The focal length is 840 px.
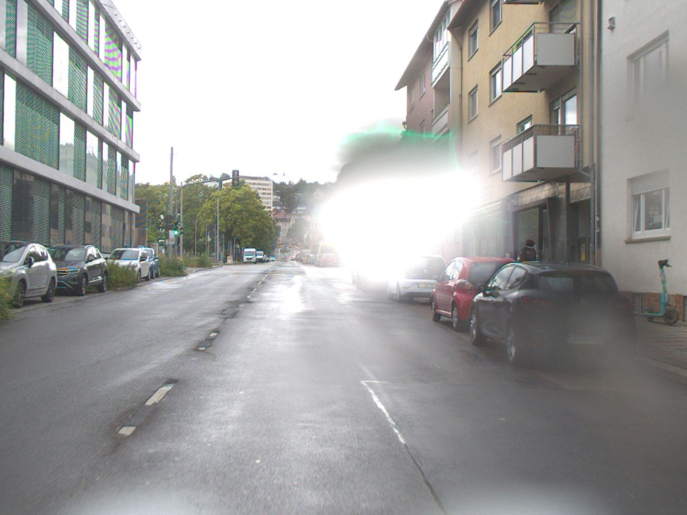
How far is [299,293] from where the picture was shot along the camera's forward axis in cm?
3030

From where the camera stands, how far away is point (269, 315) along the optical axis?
1996 cm

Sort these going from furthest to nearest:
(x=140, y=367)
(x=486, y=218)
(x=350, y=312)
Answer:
1. (x=486, y=218)
2. (x=350, y=312)
3. (x=140, y=367)

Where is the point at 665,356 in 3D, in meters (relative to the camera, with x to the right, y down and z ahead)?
(4.65, 1.36, 12.35)

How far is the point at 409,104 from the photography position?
57.0 meters

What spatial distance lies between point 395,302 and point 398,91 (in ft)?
110

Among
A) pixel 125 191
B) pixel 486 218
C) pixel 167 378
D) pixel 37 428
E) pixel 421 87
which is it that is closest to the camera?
pixel 37 428

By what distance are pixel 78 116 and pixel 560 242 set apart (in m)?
28.3

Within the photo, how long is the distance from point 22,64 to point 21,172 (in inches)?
170

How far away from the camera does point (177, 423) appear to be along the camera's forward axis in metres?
7.33

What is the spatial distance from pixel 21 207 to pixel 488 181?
19589 mm

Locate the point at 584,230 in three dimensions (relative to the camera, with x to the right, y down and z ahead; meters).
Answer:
(6.99, -0.74, 24.70)

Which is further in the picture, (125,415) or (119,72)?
(119,72)

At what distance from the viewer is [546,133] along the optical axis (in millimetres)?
23017

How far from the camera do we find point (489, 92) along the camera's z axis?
34.0 m

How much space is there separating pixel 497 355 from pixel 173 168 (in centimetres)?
6452

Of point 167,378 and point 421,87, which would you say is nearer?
point 167,378

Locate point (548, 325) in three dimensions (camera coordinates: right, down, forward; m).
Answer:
(2.85, 0.90, 11.82)

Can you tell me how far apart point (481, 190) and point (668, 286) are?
60.5 feet

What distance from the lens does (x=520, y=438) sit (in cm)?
713

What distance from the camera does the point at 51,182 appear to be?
131 feet

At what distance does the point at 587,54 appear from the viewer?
22.8 metres

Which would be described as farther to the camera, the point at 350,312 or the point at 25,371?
the point at 350,312
